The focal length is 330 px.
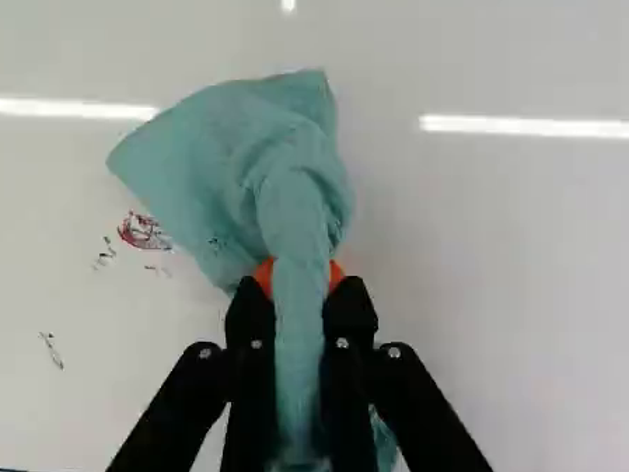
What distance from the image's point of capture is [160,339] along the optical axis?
0.200 m

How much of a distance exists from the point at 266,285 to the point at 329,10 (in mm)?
198

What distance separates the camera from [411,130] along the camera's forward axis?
216 mm

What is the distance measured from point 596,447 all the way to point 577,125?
0.193 m

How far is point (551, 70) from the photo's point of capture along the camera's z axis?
0.727 feet

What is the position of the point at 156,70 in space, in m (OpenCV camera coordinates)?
(-0.108, -0.113, 0.214)

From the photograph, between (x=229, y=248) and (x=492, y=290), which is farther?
(x=492, y=290)

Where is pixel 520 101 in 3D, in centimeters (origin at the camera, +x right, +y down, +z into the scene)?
(13.5, -8.8, 21.9)

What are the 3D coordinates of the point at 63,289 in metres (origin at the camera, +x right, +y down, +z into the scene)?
(-0.156, 0.033, 0.201)

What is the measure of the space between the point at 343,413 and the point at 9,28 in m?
0.323

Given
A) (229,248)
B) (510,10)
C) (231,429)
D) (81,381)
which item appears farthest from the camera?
(510,10)

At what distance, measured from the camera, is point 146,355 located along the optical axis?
7.85 inches

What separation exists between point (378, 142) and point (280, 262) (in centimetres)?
12.7

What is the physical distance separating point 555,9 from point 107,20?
1.030 ft

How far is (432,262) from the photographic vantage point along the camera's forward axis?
0.210m

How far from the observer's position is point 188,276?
20.4 cm

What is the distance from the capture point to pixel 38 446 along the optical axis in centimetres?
19.5

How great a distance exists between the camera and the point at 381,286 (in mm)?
208

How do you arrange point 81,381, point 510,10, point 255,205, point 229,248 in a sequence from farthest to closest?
point 510,10
point 81,381
point 229,248
point 255,205

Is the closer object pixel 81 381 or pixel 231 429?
pixel 231 429

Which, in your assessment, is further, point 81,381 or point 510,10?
point 510,10

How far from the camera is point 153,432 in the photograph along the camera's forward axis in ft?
0.323

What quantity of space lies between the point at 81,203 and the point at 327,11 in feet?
0.685
